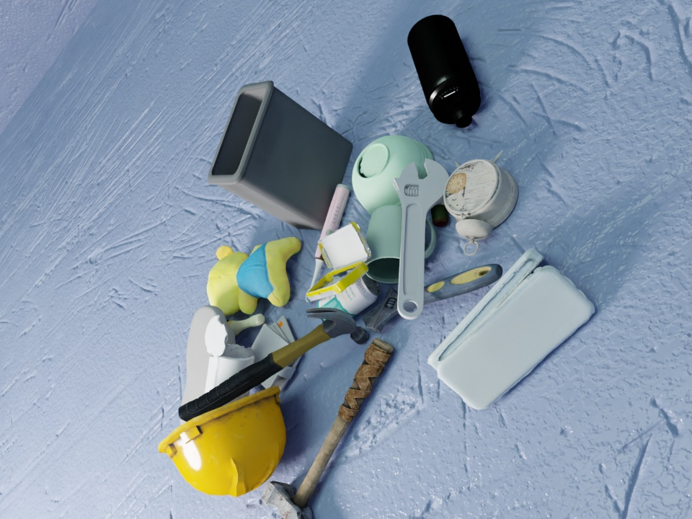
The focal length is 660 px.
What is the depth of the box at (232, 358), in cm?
113.5
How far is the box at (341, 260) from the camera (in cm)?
105.9
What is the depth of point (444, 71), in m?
1.04
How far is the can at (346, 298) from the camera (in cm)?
107.6
